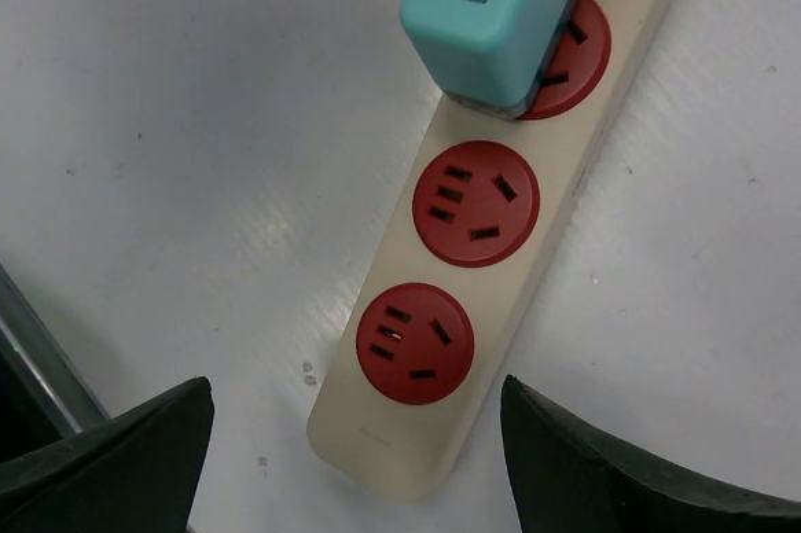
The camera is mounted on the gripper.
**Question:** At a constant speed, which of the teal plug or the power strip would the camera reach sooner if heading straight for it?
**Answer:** The teal plug

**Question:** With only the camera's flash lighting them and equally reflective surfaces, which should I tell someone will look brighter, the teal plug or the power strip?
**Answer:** The teal plug

